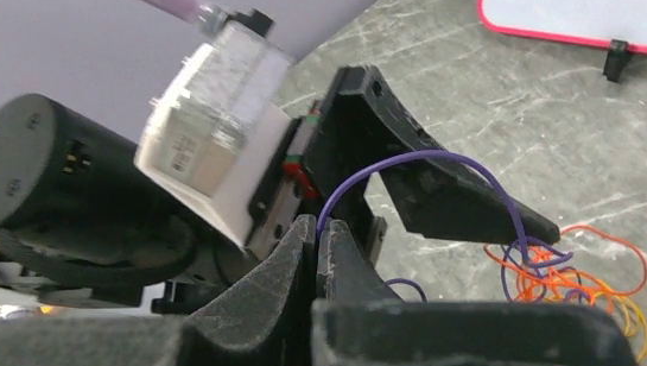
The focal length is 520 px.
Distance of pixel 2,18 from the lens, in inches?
20.0 inches
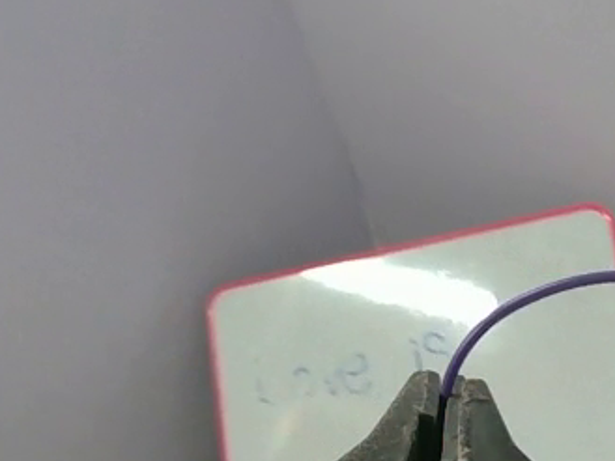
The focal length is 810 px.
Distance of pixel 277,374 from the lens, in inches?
32.1 inches
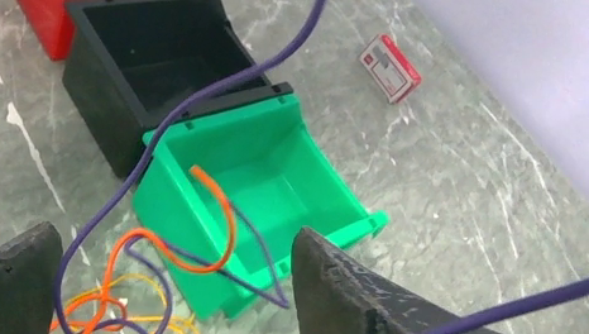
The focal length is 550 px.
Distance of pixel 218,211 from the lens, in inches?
16.9 inches
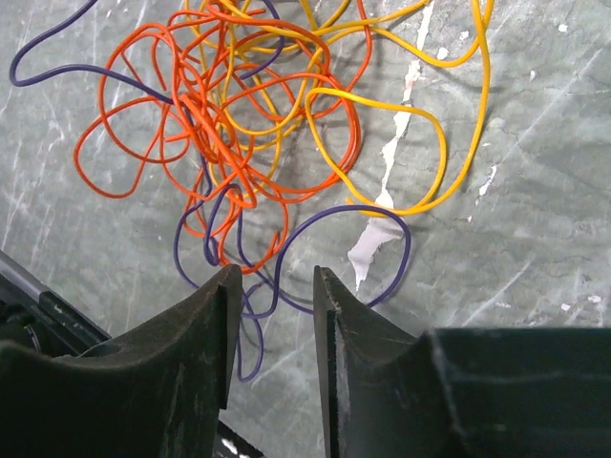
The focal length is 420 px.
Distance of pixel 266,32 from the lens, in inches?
6.8 inches
